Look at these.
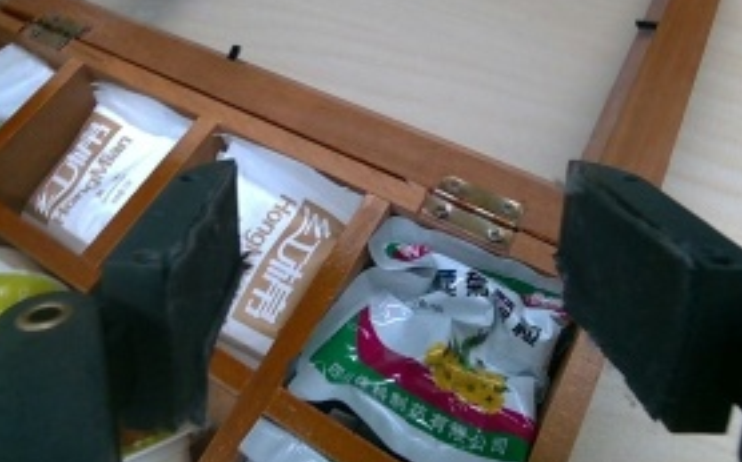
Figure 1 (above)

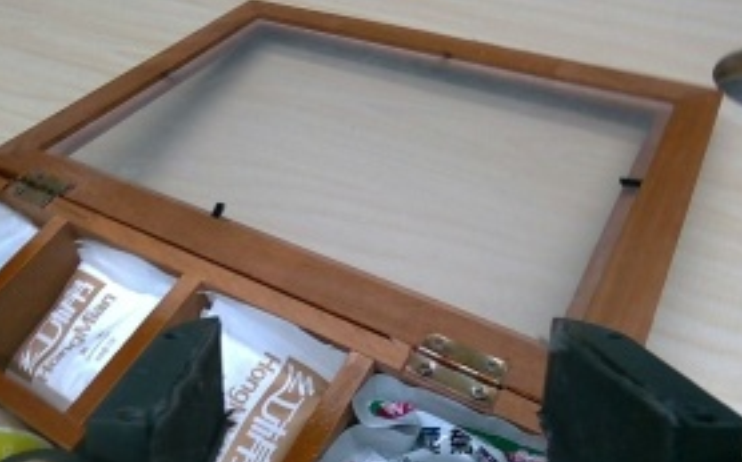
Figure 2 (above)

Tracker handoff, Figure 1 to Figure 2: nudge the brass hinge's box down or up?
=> down
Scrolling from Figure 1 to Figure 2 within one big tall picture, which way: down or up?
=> up
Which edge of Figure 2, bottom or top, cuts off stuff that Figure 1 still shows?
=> bottom
